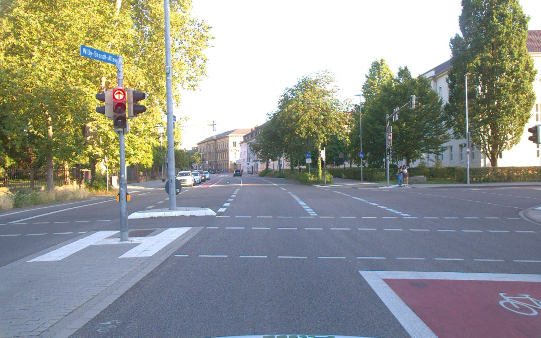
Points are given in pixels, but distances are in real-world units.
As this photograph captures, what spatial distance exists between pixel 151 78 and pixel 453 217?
30.2 m

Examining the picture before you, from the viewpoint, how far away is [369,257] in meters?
7.99

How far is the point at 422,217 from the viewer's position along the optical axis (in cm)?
1491

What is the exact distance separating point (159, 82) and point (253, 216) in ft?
88.2

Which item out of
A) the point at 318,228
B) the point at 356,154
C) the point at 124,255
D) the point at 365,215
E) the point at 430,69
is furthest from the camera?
the point at 430,69

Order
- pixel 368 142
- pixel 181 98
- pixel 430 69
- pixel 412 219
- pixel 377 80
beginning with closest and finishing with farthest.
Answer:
pixel 412 219 < pixel 181 98 < pixel 368 142 < pixel 377 80 < pixel 430 69

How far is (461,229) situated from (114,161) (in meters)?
31.0

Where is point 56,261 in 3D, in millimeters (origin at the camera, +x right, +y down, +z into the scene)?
(-3843, 1592, 7988)

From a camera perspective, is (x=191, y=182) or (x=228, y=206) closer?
(x=228, y=206)

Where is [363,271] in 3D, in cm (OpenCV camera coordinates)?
(136, 153, 698)

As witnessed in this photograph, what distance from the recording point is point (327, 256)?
816 centimetres

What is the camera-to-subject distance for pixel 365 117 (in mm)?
52286

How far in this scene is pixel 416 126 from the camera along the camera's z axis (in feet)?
149

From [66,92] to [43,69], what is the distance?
591 cm

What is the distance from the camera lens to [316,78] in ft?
164

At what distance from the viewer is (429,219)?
47.3 ft

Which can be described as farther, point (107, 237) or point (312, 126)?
point (312, 126)

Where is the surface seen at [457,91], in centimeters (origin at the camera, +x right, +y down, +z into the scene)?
(1682, -656, 4201)

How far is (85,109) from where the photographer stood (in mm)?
26095

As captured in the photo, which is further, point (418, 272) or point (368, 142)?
point (368, 142)

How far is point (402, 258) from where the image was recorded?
7.90 metres

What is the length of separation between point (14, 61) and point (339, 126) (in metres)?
33.4

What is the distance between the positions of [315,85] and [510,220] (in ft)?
98.2
